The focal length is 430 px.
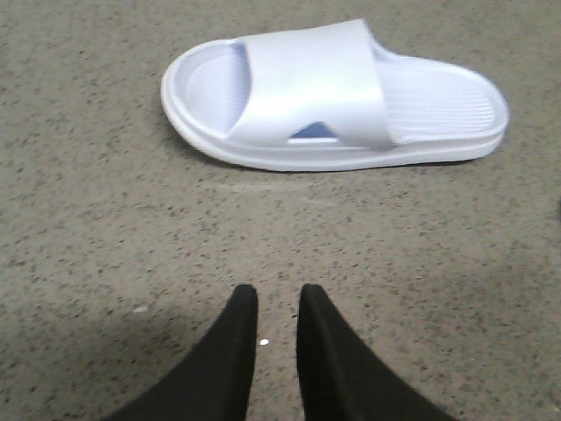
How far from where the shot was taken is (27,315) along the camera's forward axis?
20.2 cm

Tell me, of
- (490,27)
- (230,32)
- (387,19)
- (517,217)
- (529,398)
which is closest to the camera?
(529,398)

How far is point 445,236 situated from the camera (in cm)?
27.9

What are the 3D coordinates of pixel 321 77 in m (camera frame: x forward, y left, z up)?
(0.254, -0.024, 0.068)

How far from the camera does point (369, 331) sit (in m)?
0.235

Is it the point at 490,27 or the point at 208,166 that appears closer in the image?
the point at 208,166

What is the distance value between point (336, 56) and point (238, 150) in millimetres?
83

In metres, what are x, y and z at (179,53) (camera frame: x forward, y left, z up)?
(0.308, 0.072, 0.098)

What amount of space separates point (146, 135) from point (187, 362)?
21.2 centimetres

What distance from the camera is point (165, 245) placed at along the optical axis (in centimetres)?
23.4

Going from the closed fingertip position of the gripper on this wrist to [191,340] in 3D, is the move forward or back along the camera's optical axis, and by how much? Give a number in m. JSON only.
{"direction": "forward", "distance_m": 0.096}

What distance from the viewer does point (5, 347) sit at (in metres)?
0.193

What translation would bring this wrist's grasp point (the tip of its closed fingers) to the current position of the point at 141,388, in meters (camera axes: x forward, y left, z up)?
(0.081, 0.063, -0.056)

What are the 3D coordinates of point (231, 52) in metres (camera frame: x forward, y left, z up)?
(0.290, 0.033, 0.094)

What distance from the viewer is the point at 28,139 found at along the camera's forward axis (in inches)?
9.74

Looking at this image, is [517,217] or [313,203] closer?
[313,203]

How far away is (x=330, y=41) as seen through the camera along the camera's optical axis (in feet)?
0.886

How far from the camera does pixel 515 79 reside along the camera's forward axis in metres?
0.382

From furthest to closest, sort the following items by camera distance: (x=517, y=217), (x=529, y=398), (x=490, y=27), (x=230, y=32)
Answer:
(x=490, y=27)
(x=230, y=32)
(x=517, y=217)
(x=529, y=398)

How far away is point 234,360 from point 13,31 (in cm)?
29.9

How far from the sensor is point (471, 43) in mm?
394

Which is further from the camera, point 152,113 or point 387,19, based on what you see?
point 387,19

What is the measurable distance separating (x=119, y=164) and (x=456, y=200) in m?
0.218

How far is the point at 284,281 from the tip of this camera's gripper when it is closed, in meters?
0.123

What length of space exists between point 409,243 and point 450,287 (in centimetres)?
3.4

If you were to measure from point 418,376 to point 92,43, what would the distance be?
0.288 m

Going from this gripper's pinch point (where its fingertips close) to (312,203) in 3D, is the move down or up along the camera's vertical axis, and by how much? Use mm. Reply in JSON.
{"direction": "up", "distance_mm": 26}
